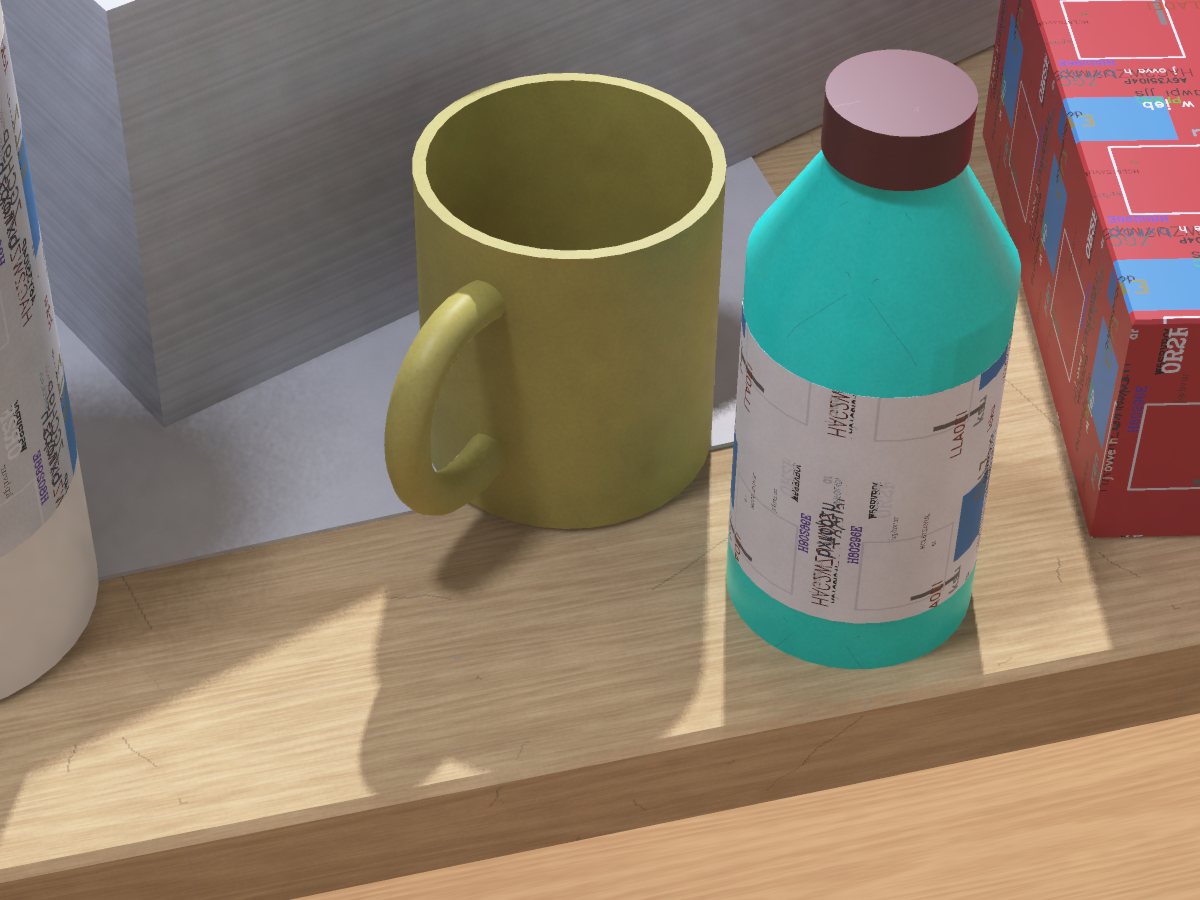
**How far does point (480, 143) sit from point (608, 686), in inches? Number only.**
5

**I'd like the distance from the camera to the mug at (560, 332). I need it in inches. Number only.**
22

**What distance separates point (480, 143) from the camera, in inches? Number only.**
24

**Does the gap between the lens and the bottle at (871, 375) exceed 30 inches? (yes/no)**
No.

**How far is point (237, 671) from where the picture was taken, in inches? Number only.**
22

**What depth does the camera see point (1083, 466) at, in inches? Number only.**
24

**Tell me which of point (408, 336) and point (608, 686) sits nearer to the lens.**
point (608, 686)

